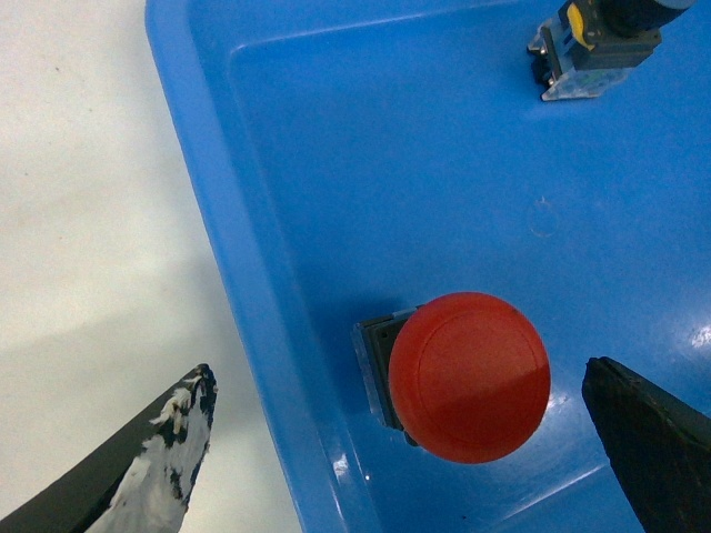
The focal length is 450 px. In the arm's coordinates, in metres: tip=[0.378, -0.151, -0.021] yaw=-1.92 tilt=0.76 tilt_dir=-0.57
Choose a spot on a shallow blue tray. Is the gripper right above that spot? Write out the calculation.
Shallow blue tray: pixel (198, 168)
Where the gripper would land: (404, 382)
Error right in the picture ≈ -0.053 m
Error up in the picture ≈ 0.067 m
Picture right, in the arm's axes = (cos(yaw), sin(yaw)) = (cos(-1.92), sin(-1.92)) = (-0.342, -0.940)
Picture up, in the arm's axes = (-sin(yaw), cos(yaw)) = (0.940, -0.342)
Move = error right × picture right + error up × picture up = -0.053 × (-0.342, -0.940) + 0.067 × (0.940, -0.342) = (0.081, 0.027) m
New position = tip + move = (0.378, -0.151) + (0.081, 0.027) = (0.459, -0.124) m
Length of the move = √(0.081² + 0.027²) = 0.085 m
Lined up (within 0.02 m)? 0.085 ≥ 0.02, so no
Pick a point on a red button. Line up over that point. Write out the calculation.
Red button: pixel (469, 375)
Where the gripper would land: (404, 382)
Error right in the picture ≈ 0.014 m
Error up in the picture ≈ 0.001 m
Picture right, in the arm's axes = (cos(yaw), sin(yaw)) = (cos(-1.92), sin(-1.92)) = (-0.342, -0.940)
Picture up, in the arm's axes = (-sin(yaw), cos(yaw)) = (0.940, -0.342)
Move = error right × picture right + error up × picture up = 0.014 × (-0.342, -0.940) + 0.001 × (0.940, -0.342) = (-0.004, -0.014) m
New position = tip + move = (0.378, -0.151) + (-0.004, -0.014) = (0.374, -0.165) m
Length of the move = √((-0.004)² + (-0.014)²) = 0.015 m
Already lined up (within 0.02 m)? 0.015 < 0.02, so yes
